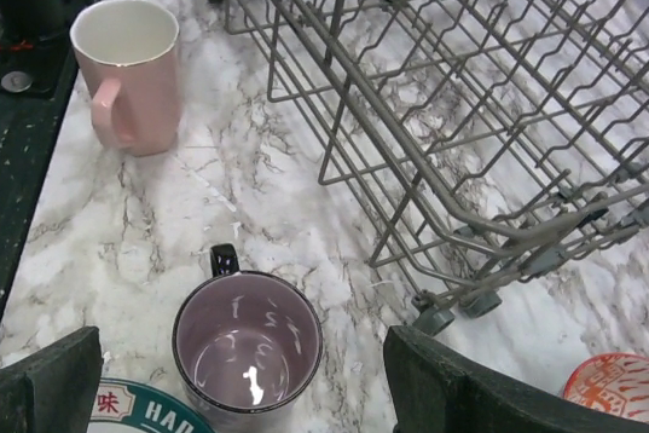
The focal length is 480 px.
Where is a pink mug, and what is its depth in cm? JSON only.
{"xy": [123, 38], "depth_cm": 39.6}
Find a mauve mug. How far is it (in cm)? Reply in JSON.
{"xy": [247, 329], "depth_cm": 35.9}
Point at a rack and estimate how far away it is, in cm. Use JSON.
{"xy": [477, 114], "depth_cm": 52.0}
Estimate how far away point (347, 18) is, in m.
0.577
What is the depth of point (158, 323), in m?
0.371
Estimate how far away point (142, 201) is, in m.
0.426
